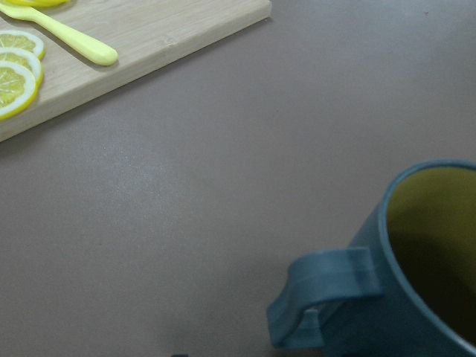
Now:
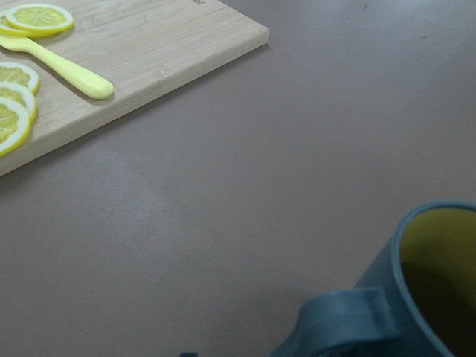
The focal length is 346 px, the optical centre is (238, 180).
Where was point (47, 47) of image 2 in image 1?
[51, 16]
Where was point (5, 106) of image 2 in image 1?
[12, 70]
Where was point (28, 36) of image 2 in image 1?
[33, 6]
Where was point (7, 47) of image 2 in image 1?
[12, 16]
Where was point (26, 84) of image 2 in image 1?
[32, 50]
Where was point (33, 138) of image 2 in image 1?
[40, 101]
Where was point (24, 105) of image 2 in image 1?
[31, 70]
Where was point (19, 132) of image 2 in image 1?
[26, 94]
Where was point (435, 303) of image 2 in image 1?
[434, 249]
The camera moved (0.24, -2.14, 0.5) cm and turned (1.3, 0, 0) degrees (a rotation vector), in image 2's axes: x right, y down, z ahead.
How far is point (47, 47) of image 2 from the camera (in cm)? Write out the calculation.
In image 1: (51, 16)
Lens distortion: small
Corrected for the turn = (51, 16) rotated by (-1.3, 0, 0) degrees = (53, 26)
Disparity in y = 26 - 47 = -21 px
Pixels from centre = 26 - 180 = -154 px
Depth = (focal length * move down - pixels from centre * move ahead) / disparity = (346 * (-2.14) - (-154) * 0.5) / (-21) = (-740.44 - (-77)) / (-21) = -663.44 / (-21) = 31.6 cm
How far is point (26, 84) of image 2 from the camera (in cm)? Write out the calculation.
In image 1: (32, 50)
Lens distortion: small
Corrected for the turn = (32, 50) rotated by (-1.3, 0, 0) degrees = (34, 59)
Disparity in y = 59 - 84 = -25 px
Pixels from centre = 59 - 180 = -121 px
Depth = (focal length * move down - pixels from centre * move ahead) / disparity = (346 * (-2.14) - (-121) * 0.5) / (-25) = (-740.44 - (-60.5)) / (-25) = -679.94 / (-25) = 27.2 cm
